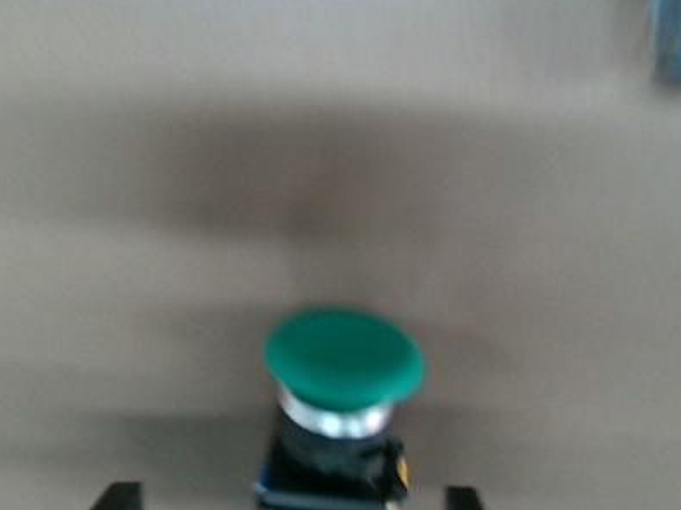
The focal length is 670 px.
Could a parallel gripper set to 60 millimetres close around the green button? Answer yes or no.

yes

